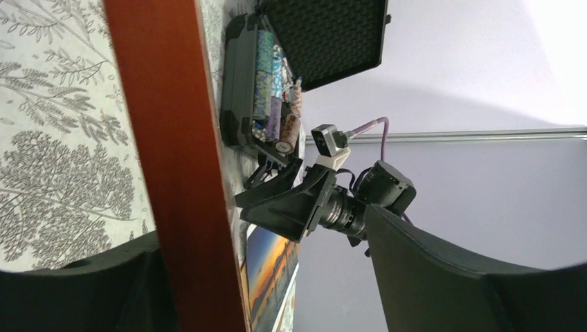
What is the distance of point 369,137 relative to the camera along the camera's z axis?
1.11 meters

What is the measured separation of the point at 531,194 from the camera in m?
0.96

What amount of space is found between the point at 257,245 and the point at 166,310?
498mm

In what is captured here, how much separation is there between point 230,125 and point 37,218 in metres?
0.26

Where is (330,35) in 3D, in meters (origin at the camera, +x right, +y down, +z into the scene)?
(0.069, -0.258, 0.572)

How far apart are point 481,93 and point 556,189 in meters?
0.42

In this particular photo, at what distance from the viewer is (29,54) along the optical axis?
0.604 feet

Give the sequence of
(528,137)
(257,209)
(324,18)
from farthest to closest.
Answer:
(528,137) → (324,18) → (257,209)

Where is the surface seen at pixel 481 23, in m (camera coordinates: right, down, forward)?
(0.402, -0.313, 0.634)

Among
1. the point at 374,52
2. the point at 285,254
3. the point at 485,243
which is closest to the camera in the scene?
the point at 374,52

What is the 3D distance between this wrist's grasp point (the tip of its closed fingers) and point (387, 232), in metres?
0.05

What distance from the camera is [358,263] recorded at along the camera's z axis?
0.99m

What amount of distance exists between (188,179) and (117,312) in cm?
3.3

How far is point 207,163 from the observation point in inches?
2.80

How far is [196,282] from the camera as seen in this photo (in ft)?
0.27

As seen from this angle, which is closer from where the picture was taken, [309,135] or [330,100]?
[330,100]

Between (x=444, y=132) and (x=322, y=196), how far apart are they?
872mm

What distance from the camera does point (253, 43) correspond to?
43.6cm

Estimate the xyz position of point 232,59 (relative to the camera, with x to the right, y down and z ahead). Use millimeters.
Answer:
(-92, -164, 443)

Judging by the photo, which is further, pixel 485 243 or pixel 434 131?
pixel 434 131

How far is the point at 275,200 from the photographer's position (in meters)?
0.36

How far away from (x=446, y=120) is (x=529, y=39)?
35.5cm

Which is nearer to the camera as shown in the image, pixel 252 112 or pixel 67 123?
pixel 67 123

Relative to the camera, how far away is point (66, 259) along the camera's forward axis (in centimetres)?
20.6

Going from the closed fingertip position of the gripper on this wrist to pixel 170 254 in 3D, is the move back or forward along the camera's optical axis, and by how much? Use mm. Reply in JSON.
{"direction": "back", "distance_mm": 70}

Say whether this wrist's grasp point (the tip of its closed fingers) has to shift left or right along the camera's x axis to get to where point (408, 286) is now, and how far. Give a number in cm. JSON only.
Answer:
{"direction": "right", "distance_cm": 3.8}

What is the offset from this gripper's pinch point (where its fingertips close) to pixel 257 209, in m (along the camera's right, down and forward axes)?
(-0.043, 0.030, 0.211)
